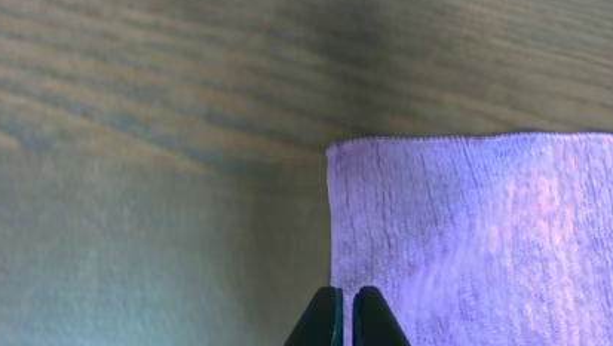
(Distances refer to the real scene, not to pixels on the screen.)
- point-to-point distance the spot at pixel column 80, row 100–the spot at pixel column 356, row 275: 141 millimeters.
- the spot at pixel column 305, row 168 camera depth: 222 millimeters.
- sensor-to-spot at pixel column 567, row 39 distance: 262 millimeters.
- the spot at pixel column 567, row 39–the spot at pixel column 552, row 330 distance: 160 millimeters.
